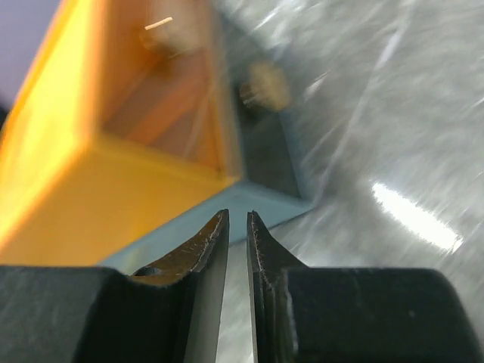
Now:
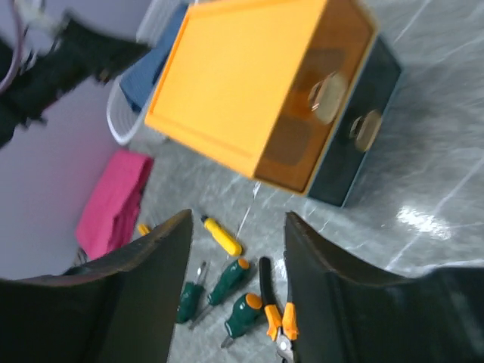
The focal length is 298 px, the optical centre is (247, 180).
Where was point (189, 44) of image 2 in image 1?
[65, 45]
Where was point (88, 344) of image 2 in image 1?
on the gripper
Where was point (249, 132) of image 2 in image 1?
out of view
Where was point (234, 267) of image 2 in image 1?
out of view
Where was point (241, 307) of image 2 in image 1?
out of view
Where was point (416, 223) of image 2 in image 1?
out of view
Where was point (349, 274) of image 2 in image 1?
on the gripper
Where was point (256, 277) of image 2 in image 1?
out of view
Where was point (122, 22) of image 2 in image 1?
out of view
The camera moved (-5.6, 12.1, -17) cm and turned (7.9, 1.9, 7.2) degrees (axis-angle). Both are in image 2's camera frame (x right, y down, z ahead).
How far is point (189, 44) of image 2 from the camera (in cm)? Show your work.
In image 1: (65, 45)
Lens distortion: small
With the camera's turn undone = (65, 45) rotated by (-7.9, -1.9, -7.2) degrees = (47, 113)
Parallax in x = 47 - 189 = -142 px
Pixels from centre = 47 - 247 = -200 px
Depth = (focal length * move right - pixels from centre * move ahead) / parallax = (298 * (-5.6) - (-200) * (-17)) / (-142) = (-1668.8 - 3400) / (-142) = -5068.8 / (-142) = 35.7 cm
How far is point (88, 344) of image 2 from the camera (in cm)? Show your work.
In image 1: it moves with the camera, so can't triangulate
Depth: about 5.8 cm
